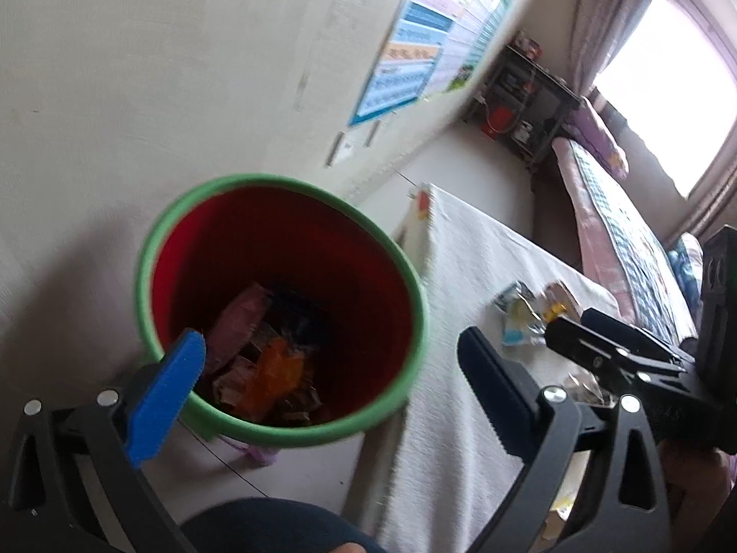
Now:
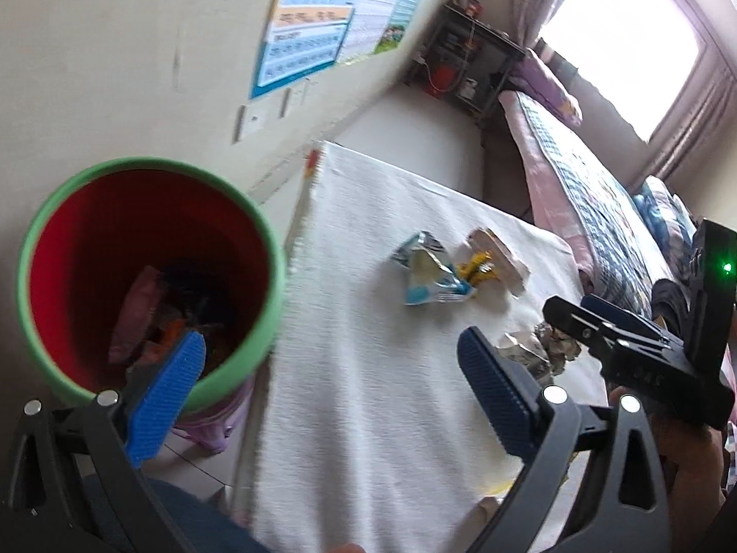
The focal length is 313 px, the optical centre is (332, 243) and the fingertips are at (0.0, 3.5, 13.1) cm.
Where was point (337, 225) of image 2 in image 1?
[450, 268]
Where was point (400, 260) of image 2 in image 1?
[499, 305]
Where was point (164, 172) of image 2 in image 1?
[301, 196]
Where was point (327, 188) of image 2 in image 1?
[440, 232]
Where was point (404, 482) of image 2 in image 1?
[493, 495]
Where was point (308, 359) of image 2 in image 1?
[435, 388]
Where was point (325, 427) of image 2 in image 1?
[446, 447]
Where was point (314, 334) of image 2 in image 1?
[439, 366]
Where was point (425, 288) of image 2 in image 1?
[519, 331]
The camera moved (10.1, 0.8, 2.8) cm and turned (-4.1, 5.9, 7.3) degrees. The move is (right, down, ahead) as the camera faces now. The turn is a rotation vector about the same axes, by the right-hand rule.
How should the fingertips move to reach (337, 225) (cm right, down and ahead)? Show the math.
In image 1: (450, 268)
Lens distortion: too large to triangulate
Depth by eye ≈ 34.1 cm
Right of the camera = (x - centre x) · depth / focal length = (337 - 332) · 34.1 / 313 = 0.5 cm
Down from the camera = (y - centre y) · depth / focal length = (225 - 243) · 34.1 / 313 = -2.0 cm
Offset = (right, down, depth) - fingertips = (0.5, -2.0, 34.1) - (0.0, 3.5, 13.1) = (0.5, -5.5, 21.0) cm
Between the fingers? no
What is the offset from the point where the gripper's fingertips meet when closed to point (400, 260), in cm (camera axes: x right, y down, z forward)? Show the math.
In image 1: (499, 305)
Lens distortion: too large to triangulate
Depth by eye ≈ 32.9 cm
Right of the camera = (x - centre x) · depth / focal length = (400 - 332) · 32.9 / 313 = 7.1 cm
Down from the camera = (y - centre y) · depth / focal length = (260 - 243) · 32.9 / 313 = 1.8 cm
Offset = (right, down, depth) - fingertips = (7.1, 1.8, 32.9) - (0.0, 3.5, 13.1) = (7.1, -1.7, 19.8) cm
Between the fingers? no
